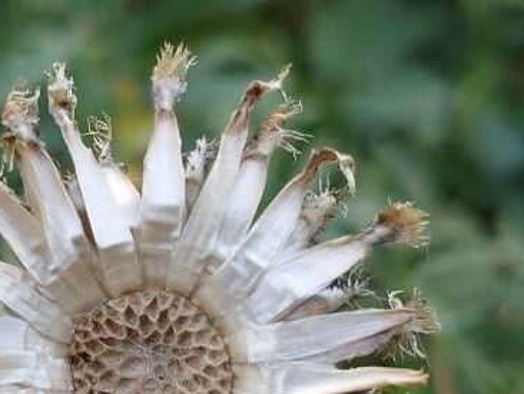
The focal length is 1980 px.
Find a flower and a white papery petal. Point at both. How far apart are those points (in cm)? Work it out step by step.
Flower: pixel (158, 363), depth ≈ 12.5 cm
White papery petal: pixel (163, 169), depth ≈ 11.7 cm
Gap in the image plane ≈ 1.1 cm
Depth gap = 12.5 - 11.7 = 0.8 cm
Distance = sqrt(gap in the image plane^2 + depth gap^2) = sqrt(1.1^2 + 0.8^2) = 1.4 cm
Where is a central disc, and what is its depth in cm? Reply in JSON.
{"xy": [151, 368], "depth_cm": 12.5}
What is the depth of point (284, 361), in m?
0.119
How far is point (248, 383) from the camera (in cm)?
12.2
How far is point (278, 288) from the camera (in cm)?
11.9
